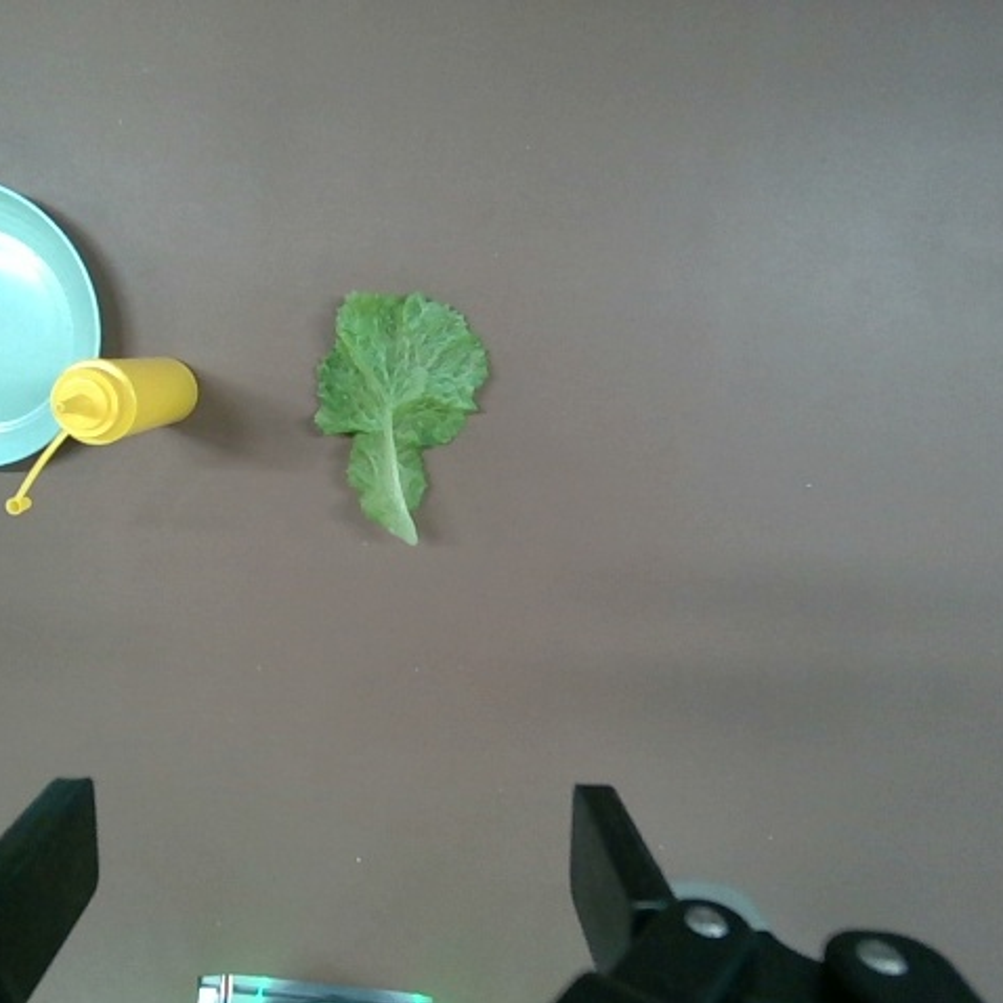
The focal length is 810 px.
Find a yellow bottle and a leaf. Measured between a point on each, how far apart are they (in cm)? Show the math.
Yellow bottle: pixel (103, 399), depth ~ 43.5 cm
Leaf: pixel (401, 376), depth ~ 56.2 cm
Difference across the image ~ 16.4 cm
Depth difference = 56.2 - 43.5 = 12.7 cm
Straight-line distance = sqrt(difference across the image**2 + depth difference**2) = sqrt(16.4**2 + 12.7**2) = 20.7 cm
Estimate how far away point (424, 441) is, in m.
0.582
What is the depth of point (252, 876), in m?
0.660
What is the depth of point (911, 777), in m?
0.619
